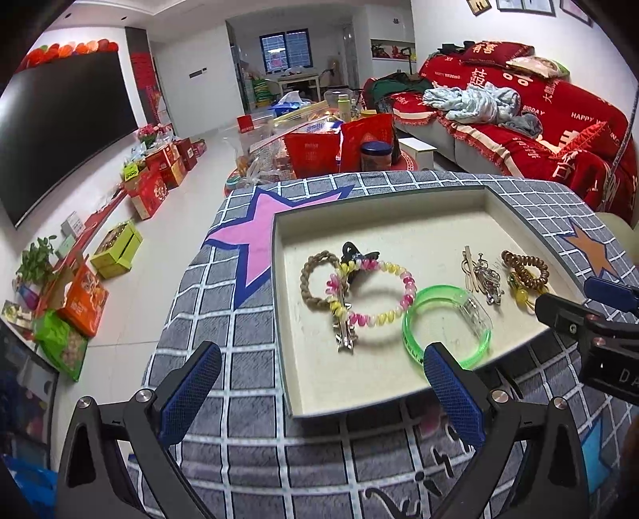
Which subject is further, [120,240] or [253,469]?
[120,240]

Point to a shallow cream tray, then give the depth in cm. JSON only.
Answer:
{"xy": [399, 383], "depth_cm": 15.7}

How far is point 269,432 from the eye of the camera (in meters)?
0.142

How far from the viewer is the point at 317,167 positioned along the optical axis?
65.5cm

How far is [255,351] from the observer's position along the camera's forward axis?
0.190 meters

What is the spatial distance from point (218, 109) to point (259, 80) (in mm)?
1789

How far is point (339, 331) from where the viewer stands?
0.624 ft

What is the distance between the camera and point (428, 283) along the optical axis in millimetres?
213

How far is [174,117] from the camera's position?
3132mm

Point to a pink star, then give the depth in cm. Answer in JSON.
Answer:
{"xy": [255, 236], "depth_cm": 29.8}

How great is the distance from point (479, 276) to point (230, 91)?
15.606ft

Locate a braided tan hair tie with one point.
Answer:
[315,276]

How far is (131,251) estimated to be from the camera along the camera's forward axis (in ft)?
4.216

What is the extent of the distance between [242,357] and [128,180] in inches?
94.27

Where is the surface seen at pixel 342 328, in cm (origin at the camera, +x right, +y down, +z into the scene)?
(1.6, 4.3, 18.7)

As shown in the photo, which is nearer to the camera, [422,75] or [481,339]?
[481,339]

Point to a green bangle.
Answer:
(447,319)

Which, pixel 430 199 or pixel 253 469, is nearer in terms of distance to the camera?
pixel 253 469

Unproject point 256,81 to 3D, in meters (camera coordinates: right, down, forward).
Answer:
(-1.515, -4.393, 4.236)

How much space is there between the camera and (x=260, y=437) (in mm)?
140

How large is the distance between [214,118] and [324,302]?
15.392 ft

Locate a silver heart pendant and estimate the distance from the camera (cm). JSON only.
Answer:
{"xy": [489, 280], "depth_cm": 19.1}
